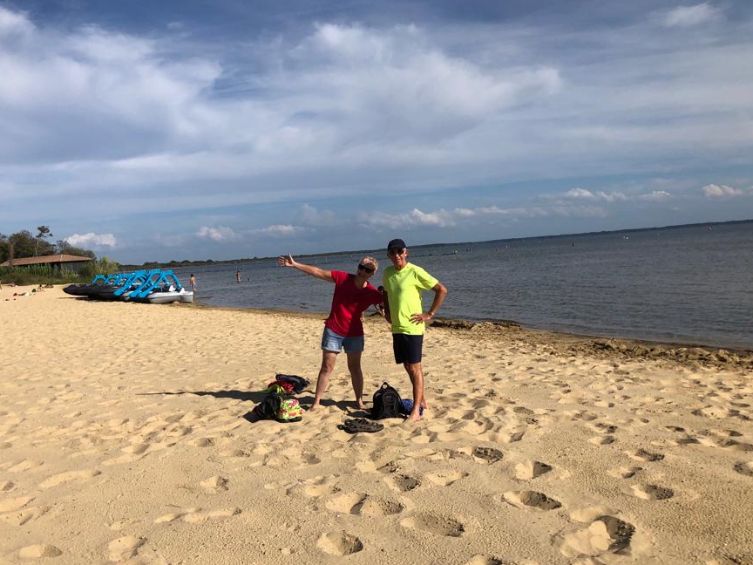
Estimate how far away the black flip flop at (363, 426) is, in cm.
484.8
